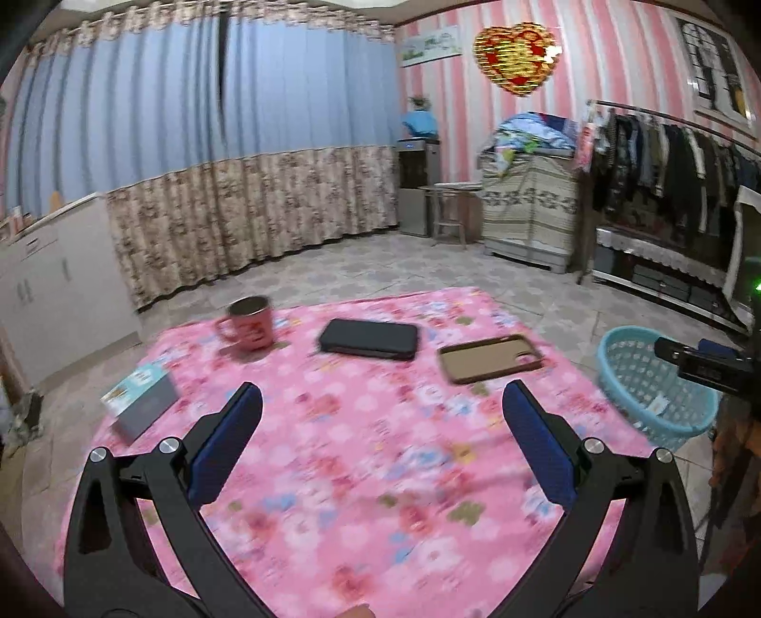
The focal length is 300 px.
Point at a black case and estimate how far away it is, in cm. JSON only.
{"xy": [369, 339], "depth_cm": 44.4}
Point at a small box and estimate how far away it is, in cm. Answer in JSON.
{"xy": [141, 397], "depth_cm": 27.5}
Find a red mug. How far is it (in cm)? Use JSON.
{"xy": [250, 323], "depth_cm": 42.0}
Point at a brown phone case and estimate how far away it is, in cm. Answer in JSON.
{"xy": [490, 359], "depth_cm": 39.8}
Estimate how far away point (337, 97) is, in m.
2.332
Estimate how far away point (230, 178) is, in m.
1.967
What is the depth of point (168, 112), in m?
1.407
